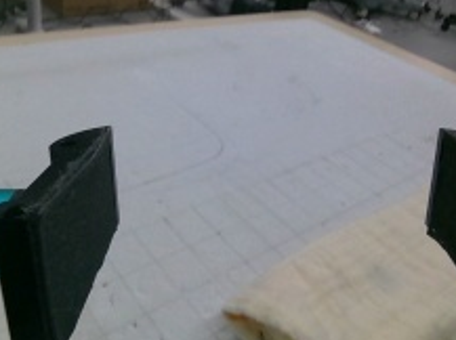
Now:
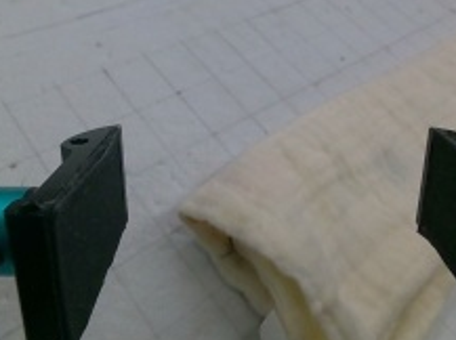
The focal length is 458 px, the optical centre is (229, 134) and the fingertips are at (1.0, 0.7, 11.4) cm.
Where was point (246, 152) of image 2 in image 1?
[269, 268]
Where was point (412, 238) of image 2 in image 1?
[400, 328]
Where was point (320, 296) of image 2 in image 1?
out of view
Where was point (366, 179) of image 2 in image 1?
[362, 288]
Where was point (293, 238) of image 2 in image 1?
[303, 319]
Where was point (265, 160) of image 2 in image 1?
[283, 273]
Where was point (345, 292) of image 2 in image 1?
out of view
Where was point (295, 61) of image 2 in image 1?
[305, 207]
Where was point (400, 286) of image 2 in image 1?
out of view
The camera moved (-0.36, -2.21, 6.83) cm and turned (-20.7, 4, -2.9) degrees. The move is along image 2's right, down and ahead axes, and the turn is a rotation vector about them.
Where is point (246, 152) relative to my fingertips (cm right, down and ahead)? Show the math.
Same point in image 1: (269, 268)
Lens distortion: small
Corrected for the turn = (269, 268) rotated by (20.7, -4, 2.9) degrees = (233, 100)
Parallax in y = 100 - 152 = -52 px
Pixels from centre = 100 - 134 = -34 px
Depth = (focal length * move down - pixels from centre * move ahead) / parallax = (458 * (-2.21) - (-34) * 6.83) / (-52) = (-1012.18 - (-232.22)) / (-52) = -779.96 / (-52) = 15.0 cm
Right of the camera = (x - centre x) * depth / focal length = (246 - 229) * 15.0 / 458 = 0.6 cm
Down from the camera = (y - centre y) * depth / focal length = (152 - 134) * 15.0 / 458 = 0.6 cm
From the fingertips = (right, down, depth) - fingertips = (0.6, 0.6, 15.0) - (1.0, 0.7, 11.4) = (-0.4, -0.1, 3.6) cm
Between the fingers? no
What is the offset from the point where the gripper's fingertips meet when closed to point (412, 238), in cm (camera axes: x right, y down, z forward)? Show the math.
Same point in image 1: (400, 328)
Lens distortion: small
Corrected for the turn = (400, 328) rotated by (20.7, -4, 2.9) degrees = (347, 157)
Parallax in y = 157 - 238 = -81 px
Pixels from centre = 157 - 134 = 23 px
Depth = (focal length * move down - pixels from centre * move ahead) / parallax = (458 * (-2.21) - 23 * 6.83) / (-81) = (-1012.18 - 157.09) / (-81) = -1169.27 / (-81) = 14.4 cm
Right of the camera = (x - centre x) * depth / focal length = (412 - 229) * 14.4 / 458 = 5.8 cm
Down from the camera = (y - centre y) * depth / focal length = (238 - 134) * 14.4 / 458 = 3.3 cm
From the fingertips = (right, down, depth) - fingertips = (5.8, 3.3, 14.4) - (1.0, 0.7, 11.4) = (4.8, 2.6, 3.0) cm
Between the fingers? no
